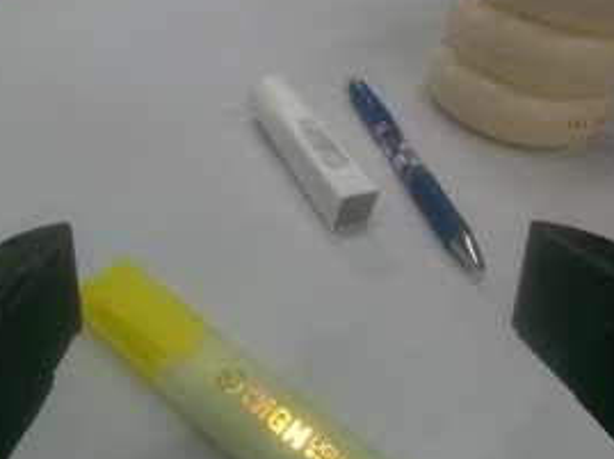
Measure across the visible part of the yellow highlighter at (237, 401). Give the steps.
Real span ≈ 2.3 cm
Edges: (210, 437), (263, 368)
Span in the image = √((263 - 210)² + (437 - 368)²) = 87 px
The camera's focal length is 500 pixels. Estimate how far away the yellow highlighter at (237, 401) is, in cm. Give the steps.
Distance = focal length × real span / span in the image = 500 × 2.3 / 87 = 13.2 cm
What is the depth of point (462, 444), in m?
0.144
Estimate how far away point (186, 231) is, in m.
0.195
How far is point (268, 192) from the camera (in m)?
0.217
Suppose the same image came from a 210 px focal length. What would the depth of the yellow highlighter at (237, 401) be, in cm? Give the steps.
Distance = focal length × real span / span in the image = 210 × 2.3 / 87 = 5.6 cm
